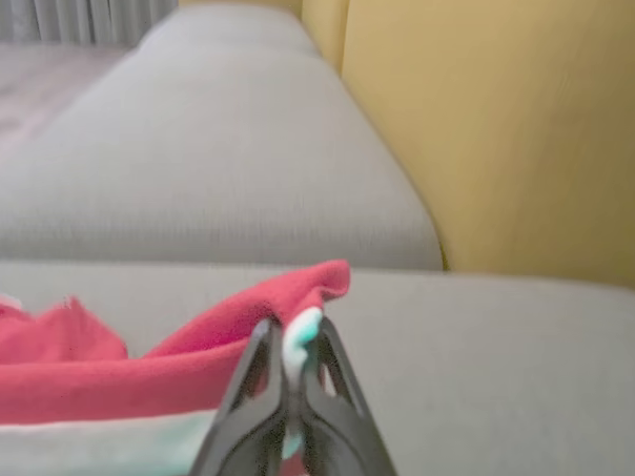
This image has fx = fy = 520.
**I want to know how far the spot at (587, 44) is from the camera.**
roughly 47.7 cm

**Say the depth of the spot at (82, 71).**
roughly 266.4 cm

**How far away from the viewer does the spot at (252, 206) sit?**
roughly 58.4 cm

